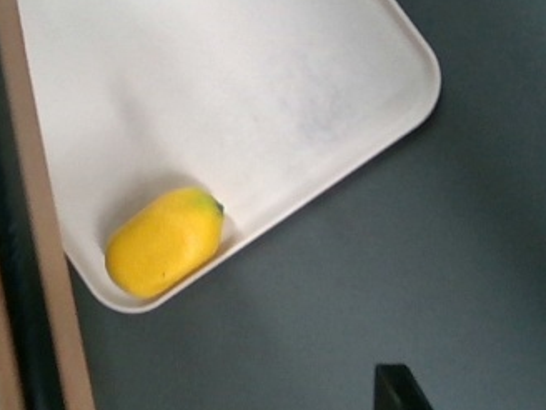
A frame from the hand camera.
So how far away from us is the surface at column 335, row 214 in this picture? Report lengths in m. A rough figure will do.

0.42 m from the camera.

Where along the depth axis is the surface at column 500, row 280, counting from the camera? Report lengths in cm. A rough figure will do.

That's 41 cm.

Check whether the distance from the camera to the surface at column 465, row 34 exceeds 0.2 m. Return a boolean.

true

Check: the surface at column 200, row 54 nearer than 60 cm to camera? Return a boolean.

true

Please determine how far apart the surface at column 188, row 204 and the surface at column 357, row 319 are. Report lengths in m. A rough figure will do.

Close to 0.13 m.

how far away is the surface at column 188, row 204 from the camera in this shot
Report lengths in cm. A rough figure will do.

I'd estimate 39 cm.

